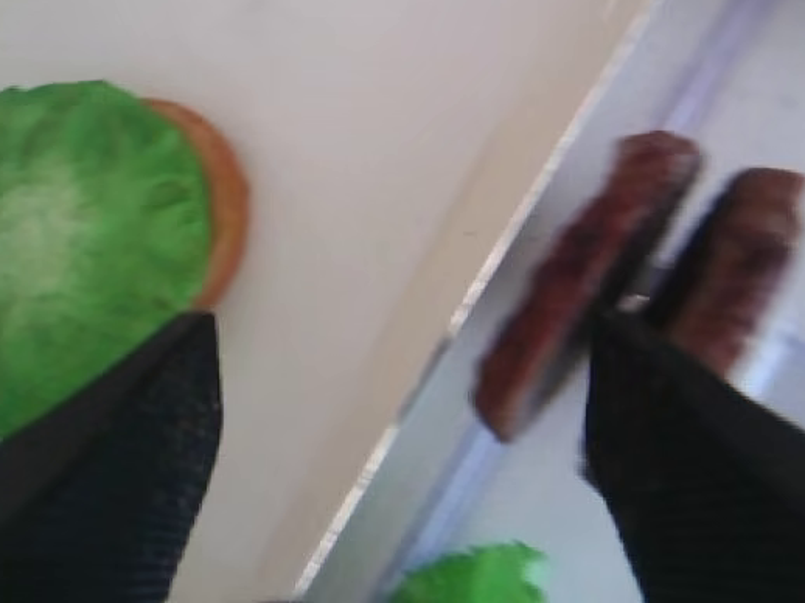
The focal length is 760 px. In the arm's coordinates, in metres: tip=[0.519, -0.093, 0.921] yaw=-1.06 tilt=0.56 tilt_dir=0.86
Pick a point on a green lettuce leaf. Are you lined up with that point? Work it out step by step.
Green lettuce leaf: pixel (488, 572)
Spot straight below the gripper: (483, 338)
Gap right in the picture ≈ 0.005 m
Gap up in the picture ≈ -0.058 m
Picture right, in the arm's axes = (cos(yaw), sin(yaw)) = (cos(-1.06), sin(-1.06)) = (0.489, -0.872)
Picture up, in the arm's axes = (-sin(yaw), cos(yaw)) = (0.872, 0.489)
Move = gap right × picture right + gap up × picture up = 0.005 × (0.489, -0.872) + (-0.058) × (0.872, 0.489) = (-0.048, -0.033) m
Target = tip + move = (0.519, -0.093) + (-0.048, -0.033) = (0.471, -0.126) m
Distance to move = √((-0.048)² + (-0.033)²) = 0.058 m
Lined up (within 0.02 m)? 0.058 ≥ 0.02, so no
